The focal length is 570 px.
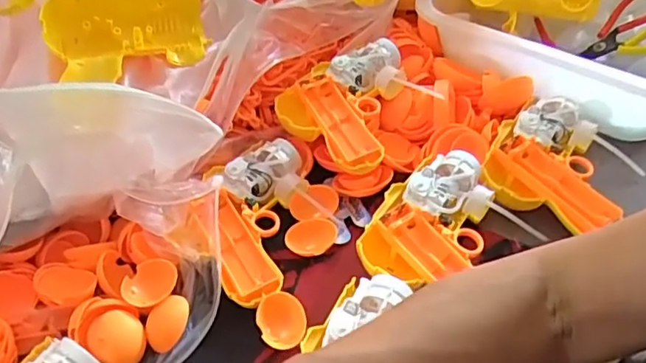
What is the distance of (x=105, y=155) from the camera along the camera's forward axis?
1.310 ft

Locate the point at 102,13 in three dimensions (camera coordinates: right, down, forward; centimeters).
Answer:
(-18.0, -13.7, 46.5)

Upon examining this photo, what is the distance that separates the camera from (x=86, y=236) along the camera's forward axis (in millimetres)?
478

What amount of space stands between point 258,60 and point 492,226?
24.7 cm

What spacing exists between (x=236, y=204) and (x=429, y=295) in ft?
0.727

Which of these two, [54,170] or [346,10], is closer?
[54,170]

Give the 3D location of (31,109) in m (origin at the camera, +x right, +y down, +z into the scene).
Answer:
(-0.207, -0.051, 0.405)

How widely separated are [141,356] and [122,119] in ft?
0.566

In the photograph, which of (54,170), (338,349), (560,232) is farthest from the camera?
(560,232)

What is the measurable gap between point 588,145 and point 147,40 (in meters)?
0.407

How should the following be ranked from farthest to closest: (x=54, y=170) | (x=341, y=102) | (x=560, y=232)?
1. (x=341, y=102)
2. (x=560, y=232)
3. (x=54, y=170)

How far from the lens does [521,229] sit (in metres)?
0.474

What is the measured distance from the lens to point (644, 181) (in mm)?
512

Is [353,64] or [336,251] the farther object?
[353,64]

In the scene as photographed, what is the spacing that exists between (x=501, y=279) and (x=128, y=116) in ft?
0.897

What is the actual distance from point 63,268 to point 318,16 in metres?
0.323

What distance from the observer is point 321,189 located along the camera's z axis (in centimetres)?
50.8

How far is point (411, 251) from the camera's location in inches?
17.64

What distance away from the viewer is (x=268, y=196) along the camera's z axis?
19.75 inches

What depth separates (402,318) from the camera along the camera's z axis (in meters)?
0.310

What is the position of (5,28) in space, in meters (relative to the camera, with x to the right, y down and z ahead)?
(-0.264, -0.127, 0.474)

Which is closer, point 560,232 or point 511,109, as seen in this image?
point 560,232

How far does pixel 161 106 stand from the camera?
39.7cm
